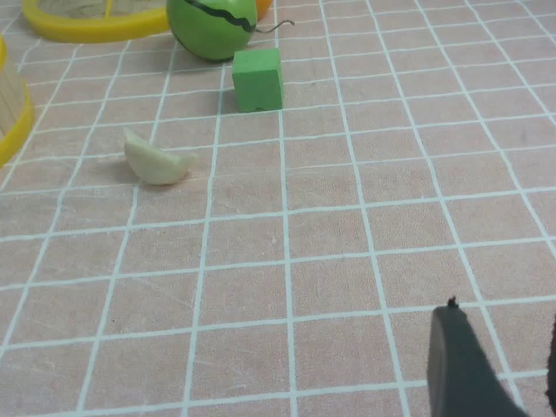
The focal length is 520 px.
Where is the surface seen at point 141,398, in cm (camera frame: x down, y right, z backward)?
(8.8, -6.3, -24.5)

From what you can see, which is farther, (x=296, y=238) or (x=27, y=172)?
(x=27, y=172)

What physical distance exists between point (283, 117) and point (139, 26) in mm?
217

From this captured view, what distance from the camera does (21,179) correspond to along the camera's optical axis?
38.0cm

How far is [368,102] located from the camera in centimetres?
40.9

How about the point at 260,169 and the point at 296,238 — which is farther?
the point at 260,169

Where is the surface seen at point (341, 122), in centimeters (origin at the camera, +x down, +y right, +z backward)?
(-6.4, 4.8, -39.3)

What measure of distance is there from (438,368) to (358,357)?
164 millimetres

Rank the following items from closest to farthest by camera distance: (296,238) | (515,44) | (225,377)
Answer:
(225,377)
(296,238)
(515,44)

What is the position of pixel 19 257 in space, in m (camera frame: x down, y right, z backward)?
(0.029, -0.154, -0.323)

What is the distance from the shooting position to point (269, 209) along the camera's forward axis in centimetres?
33.0

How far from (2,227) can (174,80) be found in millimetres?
191

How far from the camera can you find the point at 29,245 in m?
0.329

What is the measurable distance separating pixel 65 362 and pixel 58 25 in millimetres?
395

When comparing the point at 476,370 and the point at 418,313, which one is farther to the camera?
the point at 418,313

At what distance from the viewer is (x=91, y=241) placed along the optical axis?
1.067ft

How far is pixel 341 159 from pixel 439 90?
0.116 meters

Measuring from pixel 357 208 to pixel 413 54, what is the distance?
0.204 meters

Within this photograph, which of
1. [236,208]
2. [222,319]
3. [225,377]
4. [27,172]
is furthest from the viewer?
[27,172]

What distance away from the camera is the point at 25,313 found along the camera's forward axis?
29.0cm

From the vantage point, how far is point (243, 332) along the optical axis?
0.264 m

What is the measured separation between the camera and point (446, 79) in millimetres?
425

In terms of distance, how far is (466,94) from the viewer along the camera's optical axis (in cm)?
40.6
